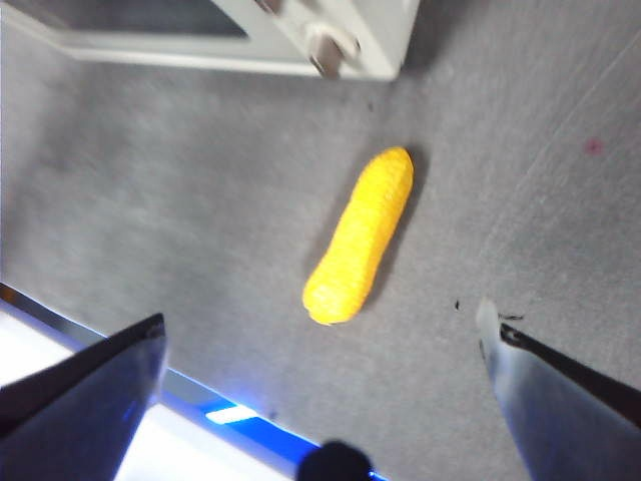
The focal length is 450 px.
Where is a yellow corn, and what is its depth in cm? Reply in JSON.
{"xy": [337, 290], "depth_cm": 30.7}
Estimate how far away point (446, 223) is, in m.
0.319
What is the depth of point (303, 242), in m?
0.364
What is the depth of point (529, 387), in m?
0.090
